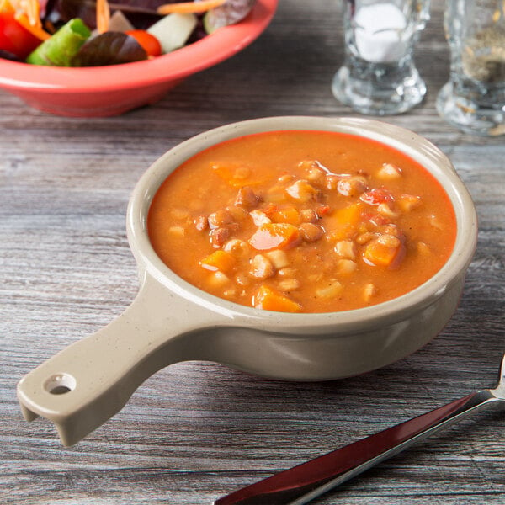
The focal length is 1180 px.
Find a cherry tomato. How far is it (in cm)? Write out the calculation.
Location: (146, 41)
Opposite edges: (130, 29), (161, 53)
Size in pixels = √((161 − 130)² + (53 − 29)²) = 39 px
Actual size ≈ 2.0 cm
Depth = focal length × actual size / size in pixels = 1180 × 2.0 / 39 = 60.5 cm
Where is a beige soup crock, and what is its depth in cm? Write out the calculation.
Location: (233, 325)
Opposite edges: (18, 392), (475, 220)
Size in pixels = √((475 − 18)² + (392 − 220)²) = 488 px
Actual size ≈ 17.5 cm
Depth = focal length × actual size / size in pixels = 1180 × 17.5 / 488 = 42.3 cm
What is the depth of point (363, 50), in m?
0.625
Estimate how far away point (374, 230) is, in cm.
46.1
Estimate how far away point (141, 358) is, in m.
0.405
